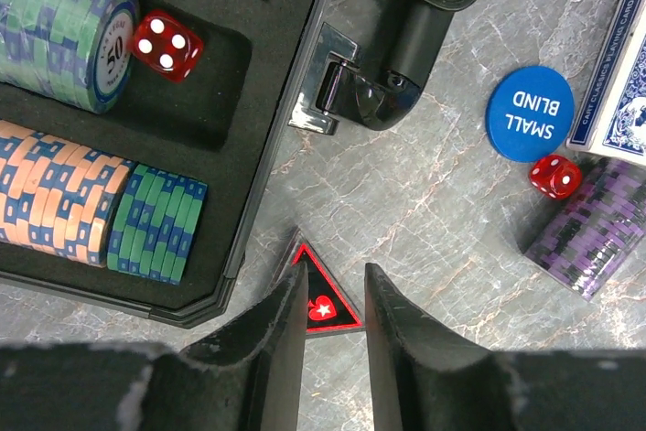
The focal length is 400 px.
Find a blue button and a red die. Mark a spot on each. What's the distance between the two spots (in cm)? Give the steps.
Blue button: pixel (530, 112), depth ≈ 20.3 cm
Red die: pixel (166, 45), depth ≈ 13.0 cm
Gap in the image plane ≈ 15.5 cm
Depth gap = 20.3 - 13.0 = 7.3 cm
Total distance = √(gap in the image plane² + depth gap²) = √(15.5² + 7.3²) = 17.1 cm
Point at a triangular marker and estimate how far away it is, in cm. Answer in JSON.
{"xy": [333, 313], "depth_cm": 21.3}
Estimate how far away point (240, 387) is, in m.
0.046
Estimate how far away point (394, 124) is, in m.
0.182
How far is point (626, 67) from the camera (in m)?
0.189
